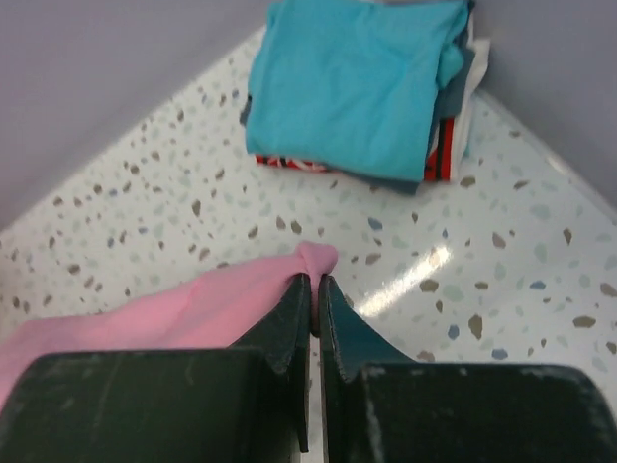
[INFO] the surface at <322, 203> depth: 0.513 meters
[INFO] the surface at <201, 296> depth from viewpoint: 0.227 meters
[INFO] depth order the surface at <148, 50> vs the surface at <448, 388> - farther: the surface at <148, 50>
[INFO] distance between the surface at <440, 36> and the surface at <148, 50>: 0.435 meters
